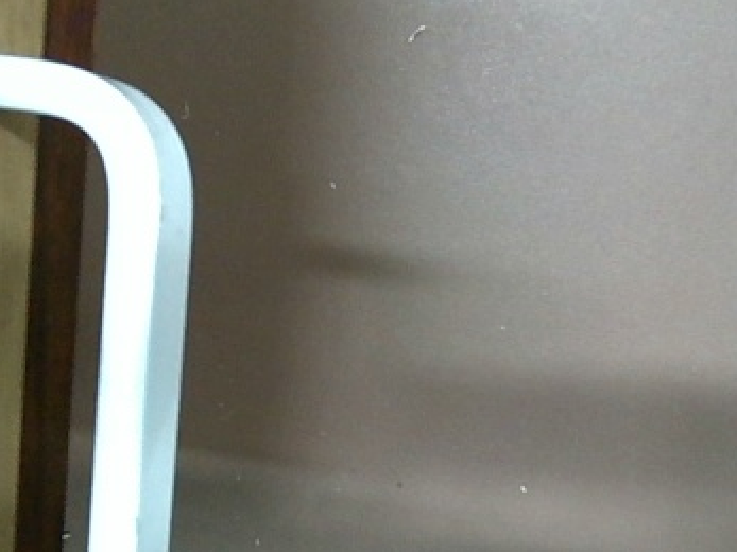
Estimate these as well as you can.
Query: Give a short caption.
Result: Curved white bar over a brownish-grey surface
Query: Compute the depth of the handle at (134,408) in camera coordinates. Measure in m.
Result: 0.113 m
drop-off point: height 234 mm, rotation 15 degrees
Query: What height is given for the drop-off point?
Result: The drop-off point's height is 234 mm.
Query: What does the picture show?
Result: A white, curved bar stands out against a dull brownish-grey surface, with a dark brown strip and a tan area at the left edge.
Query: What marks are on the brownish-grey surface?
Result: Small pale specks and dark smudgy shadows
